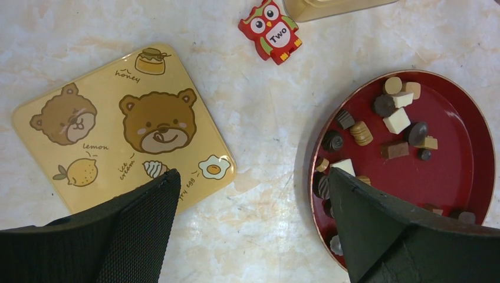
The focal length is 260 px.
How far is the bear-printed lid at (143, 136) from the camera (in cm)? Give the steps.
Real size ≈ 18.2 cm
Opposite edges: (51, 183), (205, 106)
Size in pixels = √((205 - 51)² + (183 - 106)²) = 172 px
Distance = focal length · real size / size in pixels = 260 · 18.2 / 172 = 27.5 cm
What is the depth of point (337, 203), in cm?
13.1
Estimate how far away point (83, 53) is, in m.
0.275
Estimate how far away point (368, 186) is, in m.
0.110
